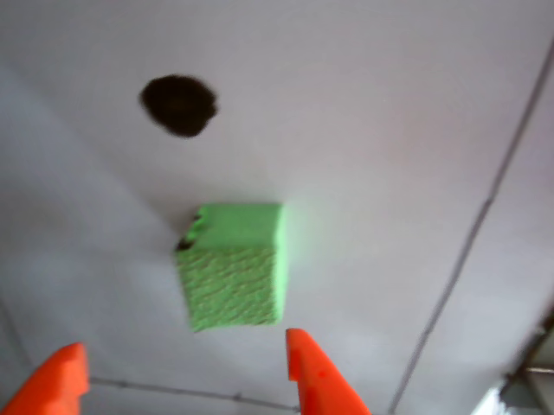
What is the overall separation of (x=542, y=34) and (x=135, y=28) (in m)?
0.130

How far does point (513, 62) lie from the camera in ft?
0.310

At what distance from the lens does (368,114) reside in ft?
0.354

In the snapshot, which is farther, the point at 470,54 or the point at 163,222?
the point at 163,222

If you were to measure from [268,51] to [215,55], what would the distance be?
1.8 cm

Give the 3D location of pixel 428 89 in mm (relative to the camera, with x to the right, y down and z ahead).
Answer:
(52, -42, 103)

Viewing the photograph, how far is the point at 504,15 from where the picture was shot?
0.090m

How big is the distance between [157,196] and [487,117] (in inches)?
5.19

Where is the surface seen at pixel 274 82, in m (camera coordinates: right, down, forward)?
(0.000, -0.045, 0.105)

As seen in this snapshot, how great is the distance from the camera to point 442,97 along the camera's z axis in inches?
4.06

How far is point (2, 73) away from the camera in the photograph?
0.110 m

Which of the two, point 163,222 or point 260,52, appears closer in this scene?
point 260,52

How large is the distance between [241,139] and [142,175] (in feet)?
0.155

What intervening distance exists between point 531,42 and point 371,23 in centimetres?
5.0

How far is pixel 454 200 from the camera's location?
0.121 m

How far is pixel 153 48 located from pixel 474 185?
12.8 centimetres

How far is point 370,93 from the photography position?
0.105 m

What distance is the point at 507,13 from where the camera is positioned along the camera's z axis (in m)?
0.089

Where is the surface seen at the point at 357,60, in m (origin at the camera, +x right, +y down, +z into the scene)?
(0.027, -0.050, 0.101)

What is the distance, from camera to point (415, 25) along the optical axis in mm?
95
